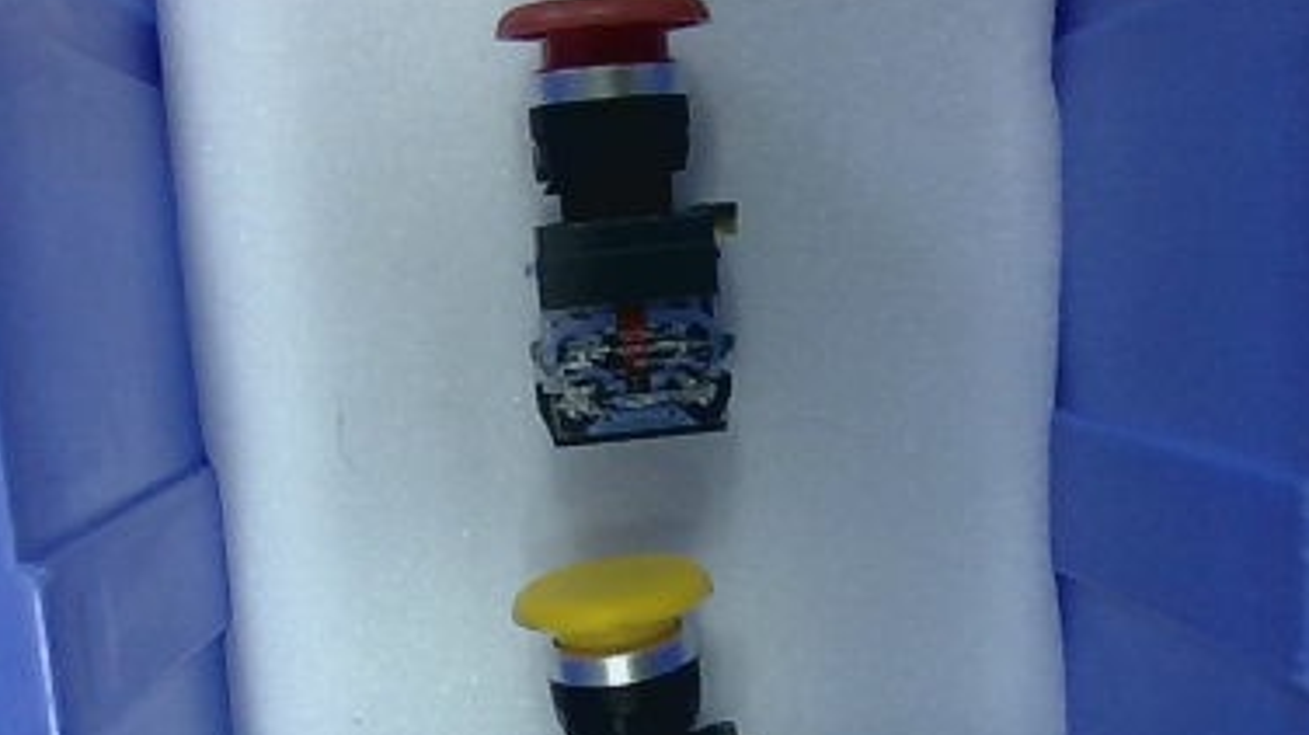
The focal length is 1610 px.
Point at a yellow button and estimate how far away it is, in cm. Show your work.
Position in the image: (607, 607)
Opposite edges: (513, 615), (704, 597)
Size in pixels = √((704 − 513)² + (615 − 597)²) = 192 px
Actual size ≈ 3.6 cm
Distance from the camera = focal length × actual size / size in pixels = 1610 × 3.6 / 192 = 30.2 cm
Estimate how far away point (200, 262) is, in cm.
31.4
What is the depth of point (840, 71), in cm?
31.2
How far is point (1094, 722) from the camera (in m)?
0.320
